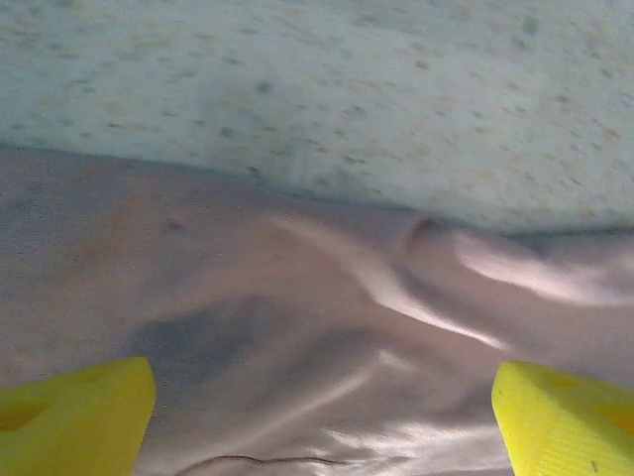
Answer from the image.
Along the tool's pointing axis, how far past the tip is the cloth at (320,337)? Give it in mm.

Around 50 mm.

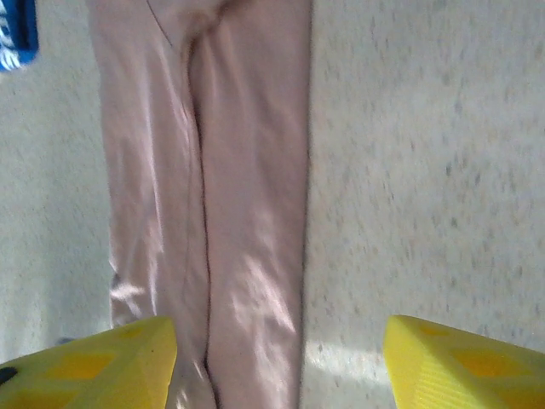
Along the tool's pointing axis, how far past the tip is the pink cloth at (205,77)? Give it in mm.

Around 226 mm.

